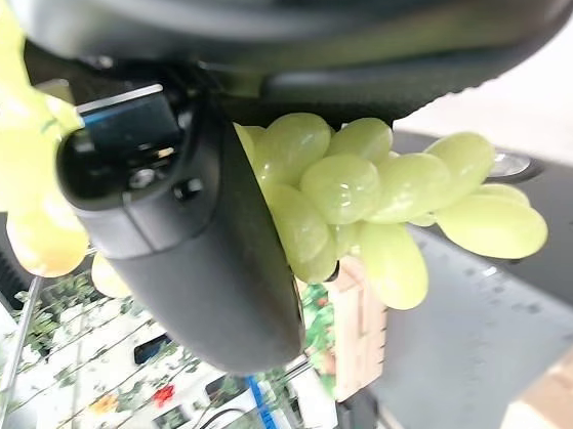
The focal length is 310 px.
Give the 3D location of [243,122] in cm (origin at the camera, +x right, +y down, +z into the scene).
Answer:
(-1.4, -3.0, 10.1)

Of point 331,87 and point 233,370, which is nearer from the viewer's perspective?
point 331,87

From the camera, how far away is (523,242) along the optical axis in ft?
0.35

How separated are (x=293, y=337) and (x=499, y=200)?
8.5cm

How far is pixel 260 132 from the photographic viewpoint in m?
0.10

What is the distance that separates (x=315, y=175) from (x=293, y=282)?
0.03m

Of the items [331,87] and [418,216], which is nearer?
[331,87]

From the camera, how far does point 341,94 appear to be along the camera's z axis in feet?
0.22

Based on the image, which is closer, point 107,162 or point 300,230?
point 107,162

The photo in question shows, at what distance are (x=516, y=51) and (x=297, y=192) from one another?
0.194ft

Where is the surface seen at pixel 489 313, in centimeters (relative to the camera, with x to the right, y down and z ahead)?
(31.7, 15.6, 49.2)

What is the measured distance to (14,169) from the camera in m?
0.09

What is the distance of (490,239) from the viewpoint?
0.11 meters

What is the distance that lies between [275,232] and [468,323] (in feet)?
1.91

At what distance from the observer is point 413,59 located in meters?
0.05

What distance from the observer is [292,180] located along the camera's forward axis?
9.9cm

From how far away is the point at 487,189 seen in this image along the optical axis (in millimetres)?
113

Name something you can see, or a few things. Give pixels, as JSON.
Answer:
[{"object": "grapes", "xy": [364, 192]}]
